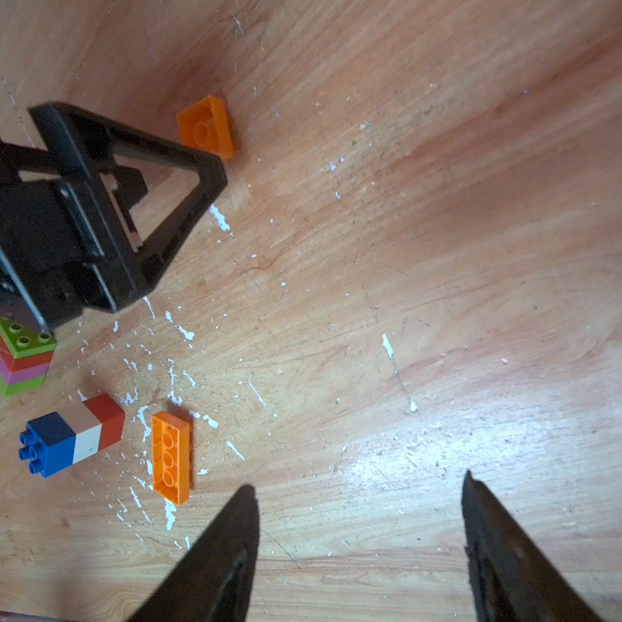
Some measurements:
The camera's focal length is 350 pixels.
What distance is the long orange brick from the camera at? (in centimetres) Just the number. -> 27.3
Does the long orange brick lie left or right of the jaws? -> left
